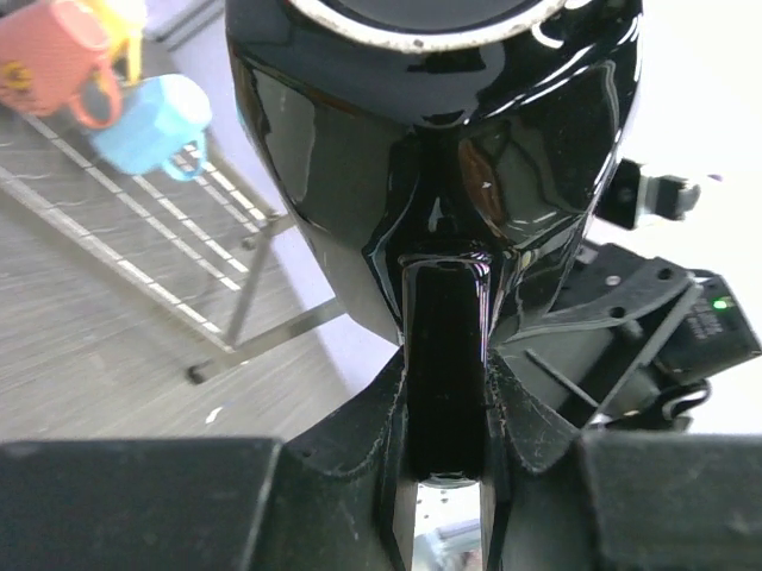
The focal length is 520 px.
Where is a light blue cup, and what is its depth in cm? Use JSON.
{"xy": [166, 119], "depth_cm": 55.4}
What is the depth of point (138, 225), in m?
0.644
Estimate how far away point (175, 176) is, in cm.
66.9
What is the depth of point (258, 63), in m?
0.071
